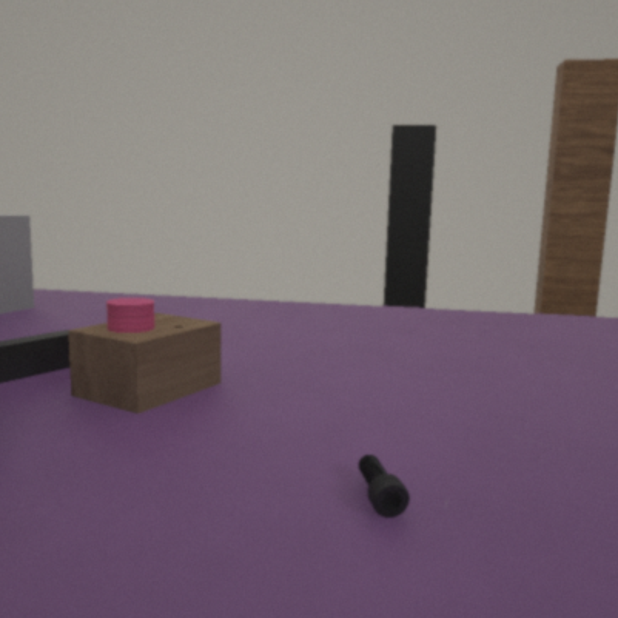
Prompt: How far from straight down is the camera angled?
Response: 80°

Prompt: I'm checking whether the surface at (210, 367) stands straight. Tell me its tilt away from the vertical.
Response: 0°

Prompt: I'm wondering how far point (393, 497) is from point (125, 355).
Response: 148mm

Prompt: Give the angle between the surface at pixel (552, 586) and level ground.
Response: 0°

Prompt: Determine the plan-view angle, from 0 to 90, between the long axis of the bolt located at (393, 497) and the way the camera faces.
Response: 10°

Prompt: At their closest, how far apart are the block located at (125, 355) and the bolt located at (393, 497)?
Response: 117mm

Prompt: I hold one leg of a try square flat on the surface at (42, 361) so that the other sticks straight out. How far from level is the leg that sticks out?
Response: 0°

